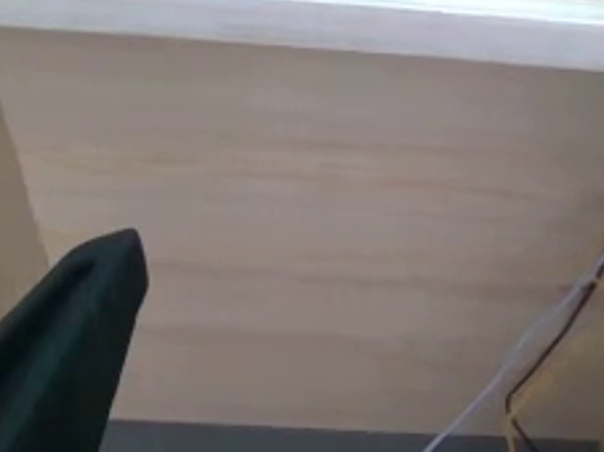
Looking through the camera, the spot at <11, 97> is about 878 millimetres away.
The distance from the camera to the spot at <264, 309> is 1056 millimetres.
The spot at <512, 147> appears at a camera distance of 862 millimetres.
